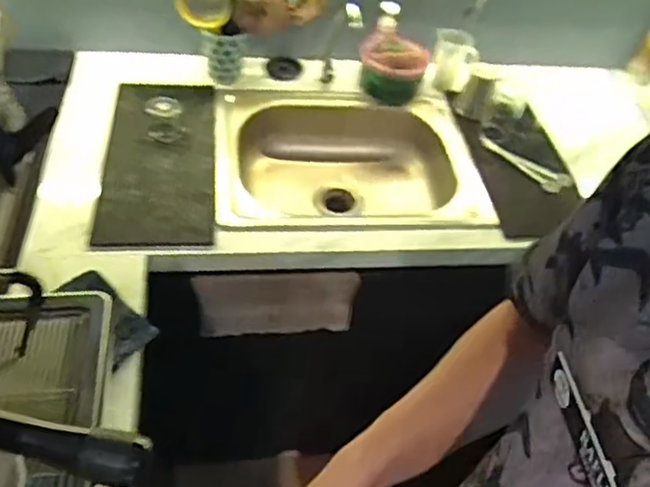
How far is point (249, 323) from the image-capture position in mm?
1142

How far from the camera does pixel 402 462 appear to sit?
0.500m

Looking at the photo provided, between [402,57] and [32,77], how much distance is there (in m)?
0.733

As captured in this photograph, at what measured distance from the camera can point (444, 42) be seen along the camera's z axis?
1279 millimetres

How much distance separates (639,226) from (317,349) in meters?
1.043

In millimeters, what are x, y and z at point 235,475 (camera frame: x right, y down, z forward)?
(-214, 555, 1500)

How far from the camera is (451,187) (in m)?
1.437

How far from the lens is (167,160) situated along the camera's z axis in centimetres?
114.0

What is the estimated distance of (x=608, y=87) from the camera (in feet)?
4.341

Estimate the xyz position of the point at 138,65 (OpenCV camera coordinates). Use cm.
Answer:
(-39.3, -37.5, 132.3)

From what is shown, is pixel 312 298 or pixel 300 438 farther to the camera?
pixel 300 438

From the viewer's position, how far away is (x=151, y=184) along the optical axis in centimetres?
104.4

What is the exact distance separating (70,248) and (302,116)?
0.559m

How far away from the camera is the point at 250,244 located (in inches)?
40.19

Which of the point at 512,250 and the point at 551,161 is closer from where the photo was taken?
the point at 512,250

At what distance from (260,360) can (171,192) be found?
1.356ft

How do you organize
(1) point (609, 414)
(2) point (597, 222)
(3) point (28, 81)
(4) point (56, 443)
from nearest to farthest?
1. (1) point (609, 414)
2. (2) point (597, 222)
3. (4) point (56, 443)
4. (3) point (28, 81)

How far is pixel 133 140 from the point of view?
1126mm

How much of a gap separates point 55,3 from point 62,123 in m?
0.243

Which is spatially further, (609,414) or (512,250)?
(512,250)

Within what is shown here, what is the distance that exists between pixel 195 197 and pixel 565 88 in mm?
803

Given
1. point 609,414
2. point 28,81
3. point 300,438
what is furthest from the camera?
point 300,438

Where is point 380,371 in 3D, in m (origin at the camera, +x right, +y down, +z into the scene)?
(0.122, 0.280, 1.376)
